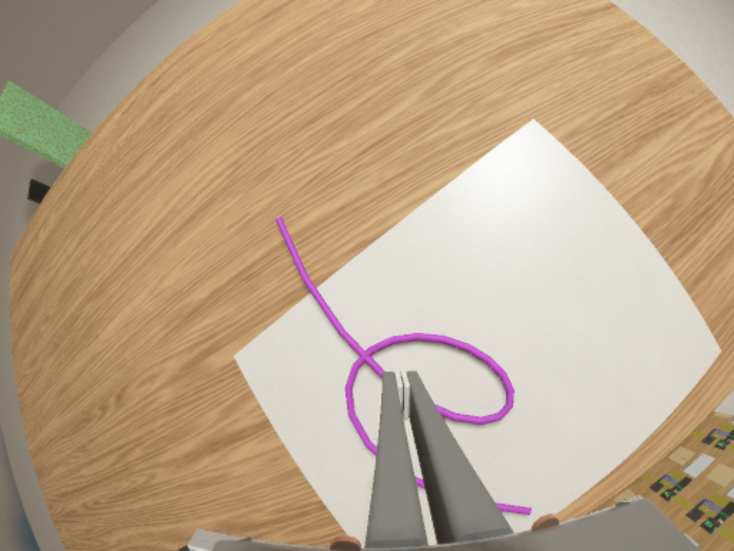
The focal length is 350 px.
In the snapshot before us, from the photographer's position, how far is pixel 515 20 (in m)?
0.316

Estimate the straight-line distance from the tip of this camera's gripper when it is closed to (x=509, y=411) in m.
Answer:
0.152

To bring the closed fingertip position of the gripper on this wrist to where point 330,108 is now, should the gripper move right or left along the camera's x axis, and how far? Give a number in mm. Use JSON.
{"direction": "left", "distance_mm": 55}

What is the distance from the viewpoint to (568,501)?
0.696ft

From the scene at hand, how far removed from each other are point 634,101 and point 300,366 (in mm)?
440

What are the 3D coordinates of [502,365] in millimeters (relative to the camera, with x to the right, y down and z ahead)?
(108, 71, 255)

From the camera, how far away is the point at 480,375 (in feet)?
0.846

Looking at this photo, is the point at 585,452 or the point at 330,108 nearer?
the point at 585,452

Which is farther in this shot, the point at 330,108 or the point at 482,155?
the point at 330,108

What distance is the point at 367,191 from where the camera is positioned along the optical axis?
31.8cm

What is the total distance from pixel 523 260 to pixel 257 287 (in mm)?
248

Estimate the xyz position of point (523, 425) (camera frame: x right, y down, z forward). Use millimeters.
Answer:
(125, 120, 239)

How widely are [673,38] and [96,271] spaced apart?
2.470 meters

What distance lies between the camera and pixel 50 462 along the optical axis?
0.400m

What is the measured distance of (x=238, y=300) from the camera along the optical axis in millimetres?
333

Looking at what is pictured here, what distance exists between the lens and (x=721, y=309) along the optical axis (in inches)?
7.86

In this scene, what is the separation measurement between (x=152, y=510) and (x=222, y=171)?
446mm

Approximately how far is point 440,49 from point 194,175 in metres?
0.338

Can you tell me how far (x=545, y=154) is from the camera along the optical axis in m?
0.278

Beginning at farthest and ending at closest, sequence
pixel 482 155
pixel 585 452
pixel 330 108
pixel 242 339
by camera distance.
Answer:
1. pixel 330 108
2. pixel 242 339
3. pixel 482 155
4. pixel 585 452

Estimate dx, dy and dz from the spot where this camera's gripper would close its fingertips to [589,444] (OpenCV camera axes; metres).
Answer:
(0.168, 0.089, 0.072)

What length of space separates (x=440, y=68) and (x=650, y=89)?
0.810 ft

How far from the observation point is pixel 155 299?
370 mm

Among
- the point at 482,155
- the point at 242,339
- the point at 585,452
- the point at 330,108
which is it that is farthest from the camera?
the point at 330,108

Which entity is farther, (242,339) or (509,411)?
(242,339)

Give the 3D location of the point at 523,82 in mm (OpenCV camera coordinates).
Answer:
(164, -202, 298)

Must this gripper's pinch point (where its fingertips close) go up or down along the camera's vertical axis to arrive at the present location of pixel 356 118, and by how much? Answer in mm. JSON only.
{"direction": "up", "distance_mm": 215}
